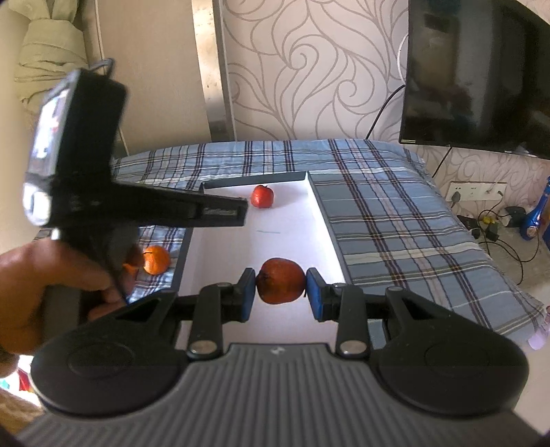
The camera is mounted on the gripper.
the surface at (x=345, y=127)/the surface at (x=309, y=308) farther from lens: The surface at (x=345, y=127).
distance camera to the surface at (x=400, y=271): 0.272 m.
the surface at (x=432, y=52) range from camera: 0.446 m.
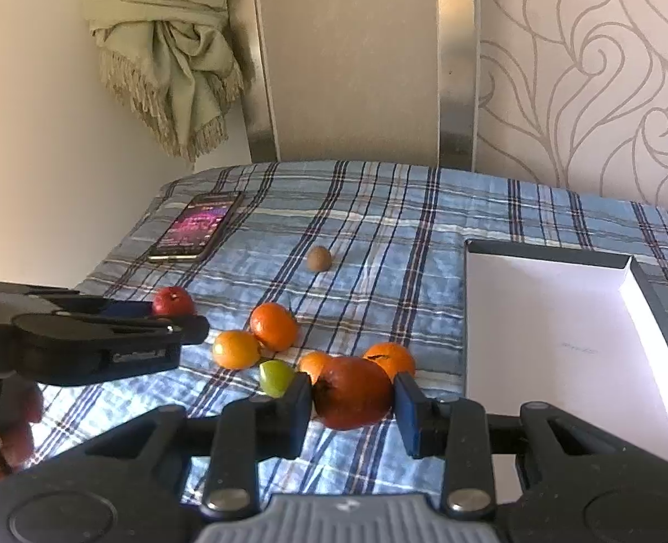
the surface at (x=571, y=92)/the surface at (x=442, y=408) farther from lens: The surface at (x=571, y=92).
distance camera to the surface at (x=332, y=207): 0.506 m.
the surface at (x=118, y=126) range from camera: 0.590 m.
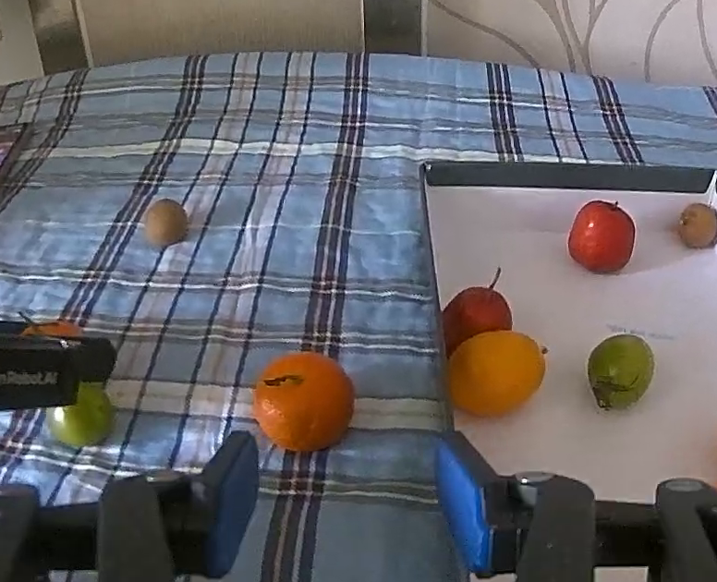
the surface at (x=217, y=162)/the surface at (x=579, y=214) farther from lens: The surface at (x=217, y=162).
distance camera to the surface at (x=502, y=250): 0.346 m.
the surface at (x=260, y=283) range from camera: 0.337 m.
